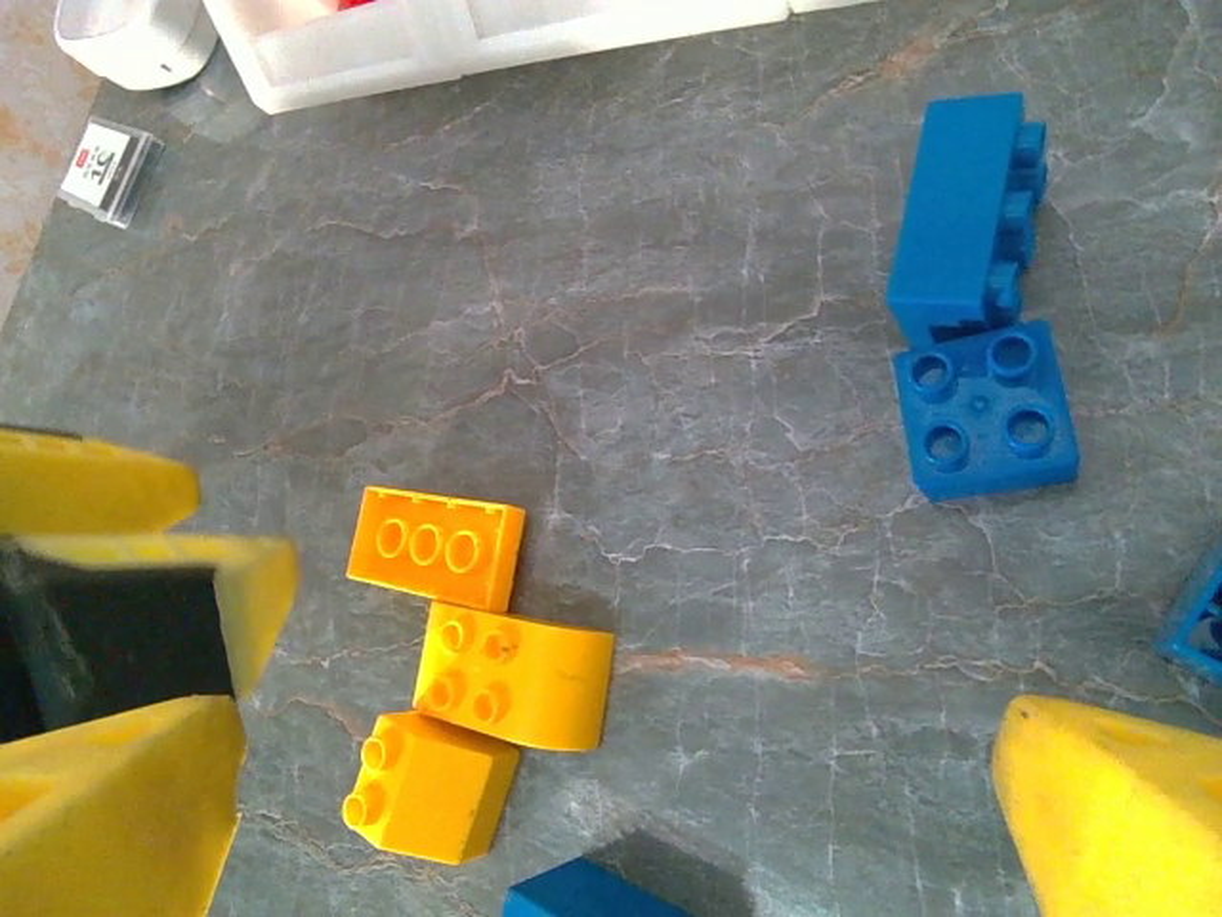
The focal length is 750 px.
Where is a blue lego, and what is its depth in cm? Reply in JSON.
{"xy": [965, 249], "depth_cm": 15.4}
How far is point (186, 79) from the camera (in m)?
0.427
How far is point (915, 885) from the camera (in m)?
0.160
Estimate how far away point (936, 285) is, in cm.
15.5
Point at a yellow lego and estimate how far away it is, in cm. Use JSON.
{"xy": [447, 549], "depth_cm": 23.3}
